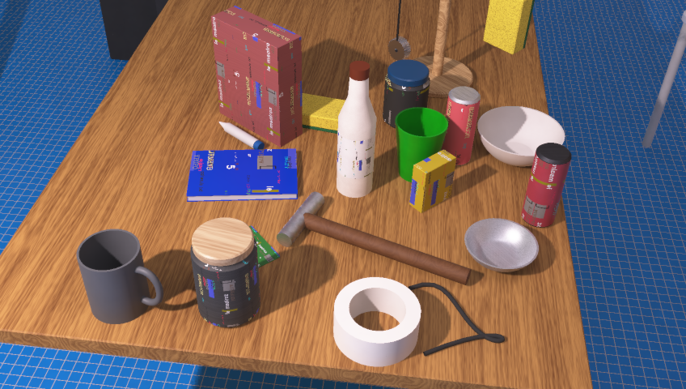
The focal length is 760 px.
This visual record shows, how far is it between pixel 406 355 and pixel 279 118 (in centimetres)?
50.2

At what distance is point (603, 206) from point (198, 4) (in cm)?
127.6

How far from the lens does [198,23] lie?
5.589 ft

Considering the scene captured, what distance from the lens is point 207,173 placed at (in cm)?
127.5

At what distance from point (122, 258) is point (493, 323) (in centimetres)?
52.6

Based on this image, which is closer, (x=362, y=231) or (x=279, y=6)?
(x=362, y=231)

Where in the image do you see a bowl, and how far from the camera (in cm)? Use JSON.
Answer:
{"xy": [517, 133], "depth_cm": 138.9}

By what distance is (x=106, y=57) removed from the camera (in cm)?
279.9

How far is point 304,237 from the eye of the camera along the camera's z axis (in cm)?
117.9

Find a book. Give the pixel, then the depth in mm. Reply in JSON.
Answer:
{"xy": [243, 175], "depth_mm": 1274}

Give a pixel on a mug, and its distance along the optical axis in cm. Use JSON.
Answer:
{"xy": [120, 284], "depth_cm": 99.5}

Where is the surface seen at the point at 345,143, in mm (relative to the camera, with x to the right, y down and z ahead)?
(3, -80, 1192)

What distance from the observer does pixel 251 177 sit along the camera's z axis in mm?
1269

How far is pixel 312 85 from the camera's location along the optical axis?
1518 millimetres

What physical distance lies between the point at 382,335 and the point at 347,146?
0.339 m

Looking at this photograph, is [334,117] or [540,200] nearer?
[540,200]

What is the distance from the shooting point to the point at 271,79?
1279 millimetres

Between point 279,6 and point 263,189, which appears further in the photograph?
point 279,6

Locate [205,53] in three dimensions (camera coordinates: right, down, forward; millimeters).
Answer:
(-291, -298, 1605)

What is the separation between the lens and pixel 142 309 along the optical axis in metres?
1.051
